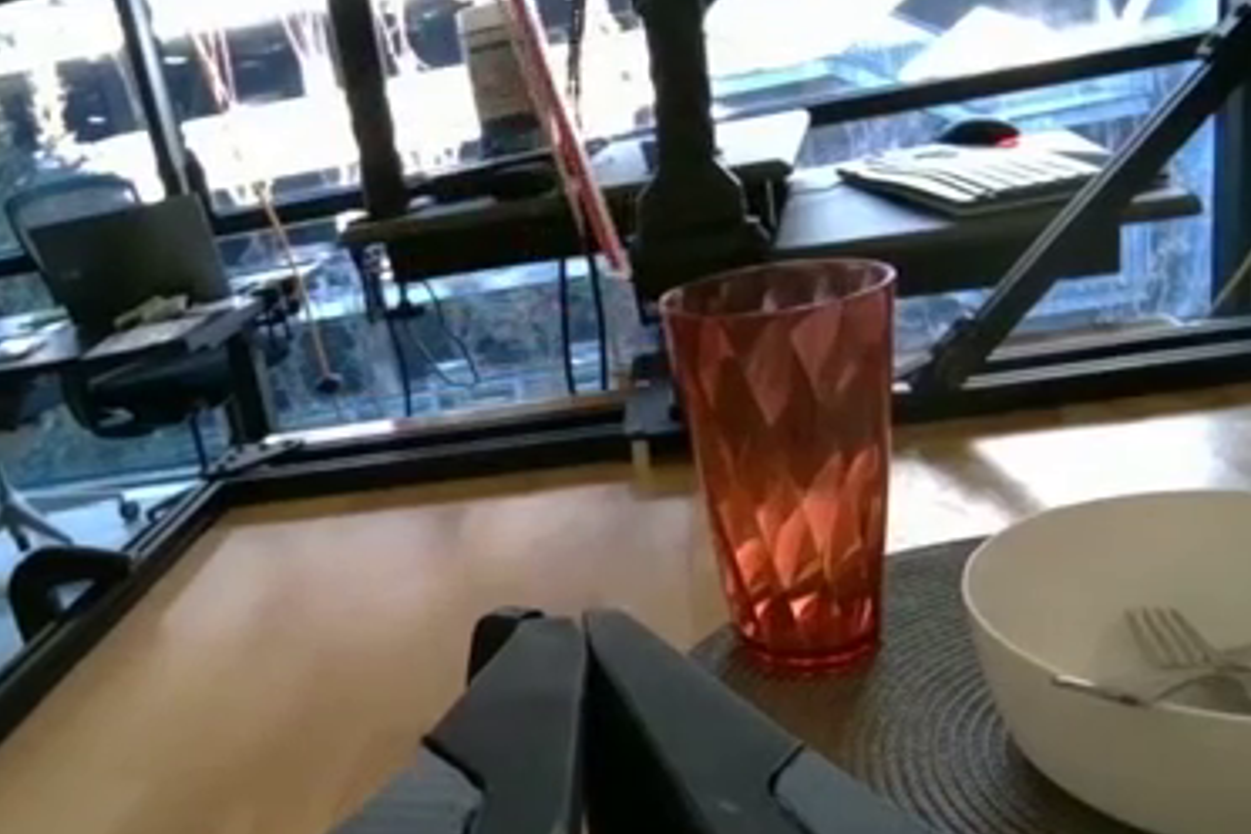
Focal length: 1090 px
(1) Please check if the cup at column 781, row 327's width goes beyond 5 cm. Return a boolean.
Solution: true
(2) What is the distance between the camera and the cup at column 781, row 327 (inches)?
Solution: 16.0 in
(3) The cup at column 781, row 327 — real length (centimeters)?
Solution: 17.9 cm
